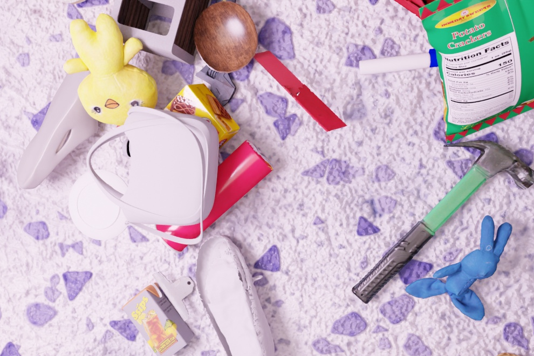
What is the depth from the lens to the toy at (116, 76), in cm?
80.9
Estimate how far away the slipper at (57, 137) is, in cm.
90.7
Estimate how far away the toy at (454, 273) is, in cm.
74.9
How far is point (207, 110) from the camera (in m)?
0.808
